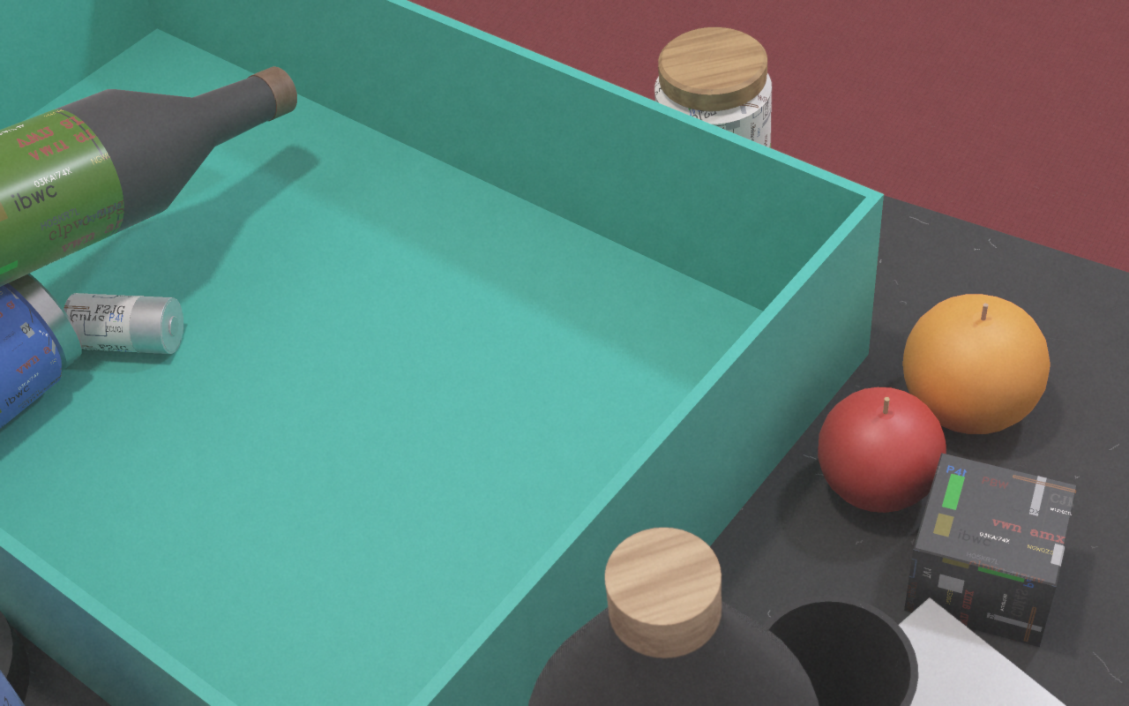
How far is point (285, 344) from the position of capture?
889 millimetres

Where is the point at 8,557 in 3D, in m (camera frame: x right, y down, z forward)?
(-0.244, 0.089, 0.663)

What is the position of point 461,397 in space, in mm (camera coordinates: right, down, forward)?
(-58, 25, 850)

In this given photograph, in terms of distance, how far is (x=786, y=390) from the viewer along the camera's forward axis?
766 mm

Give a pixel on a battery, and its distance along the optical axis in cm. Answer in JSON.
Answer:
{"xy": [126, 322], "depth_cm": 87.1}

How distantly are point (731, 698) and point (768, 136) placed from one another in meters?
0.502

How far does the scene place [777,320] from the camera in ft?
2.351

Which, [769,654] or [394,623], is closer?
[769,654]

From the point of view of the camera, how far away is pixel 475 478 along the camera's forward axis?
810 millimetres

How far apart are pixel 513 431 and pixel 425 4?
2064mm

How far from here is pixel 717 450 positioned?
0.724 m

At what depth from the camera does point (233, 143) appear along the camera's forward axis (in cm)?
102.0

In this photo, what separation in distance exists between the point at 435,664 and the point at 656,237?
0.295 meters

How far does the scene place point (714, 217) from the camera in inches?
33.40

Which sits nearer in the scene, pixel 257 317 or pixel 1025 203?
pixel 257 317

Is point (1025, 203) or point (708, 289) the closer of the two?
point (708, 289)

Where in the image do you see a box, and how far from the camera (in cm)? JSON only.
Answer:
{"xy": [991, 547], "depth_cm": 69.4}

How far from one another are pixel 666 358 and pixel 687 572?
46.8 centimetres

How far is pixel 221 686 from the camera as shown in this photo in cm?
73.7
